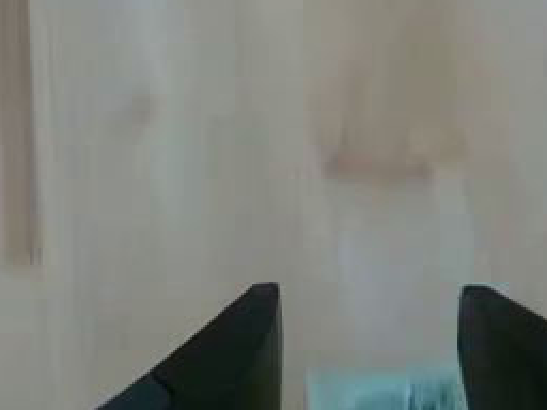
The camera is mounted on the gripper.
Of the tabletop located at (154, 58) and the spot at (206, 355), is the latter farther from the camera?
No.
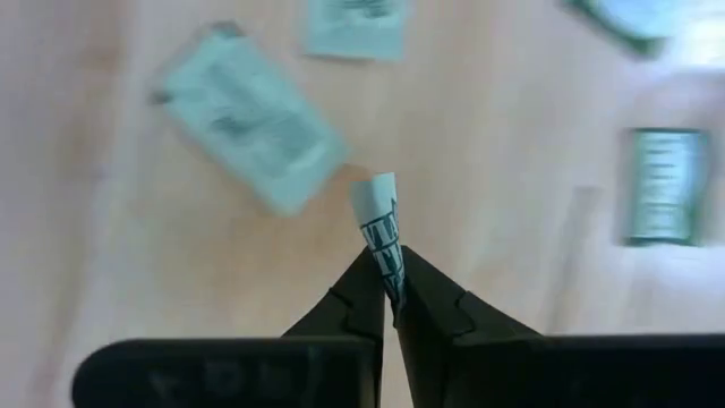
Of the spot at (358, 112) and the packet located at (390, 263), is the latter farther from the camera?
No.
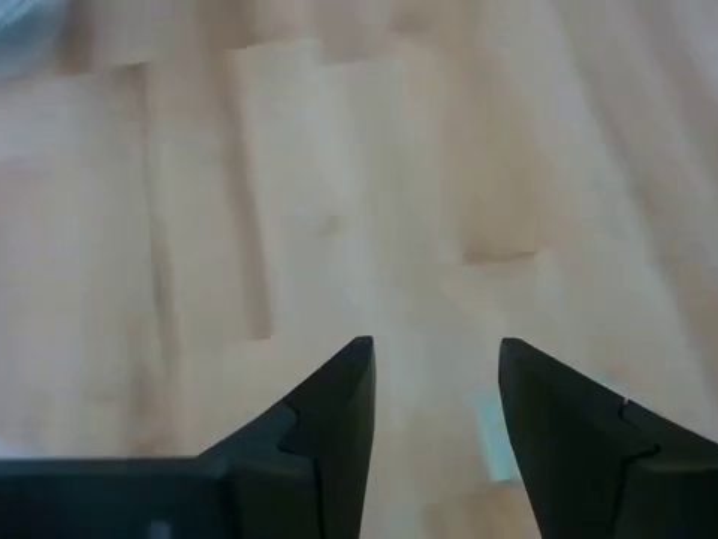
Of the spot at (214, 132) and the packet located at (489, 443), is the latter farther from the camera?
No.
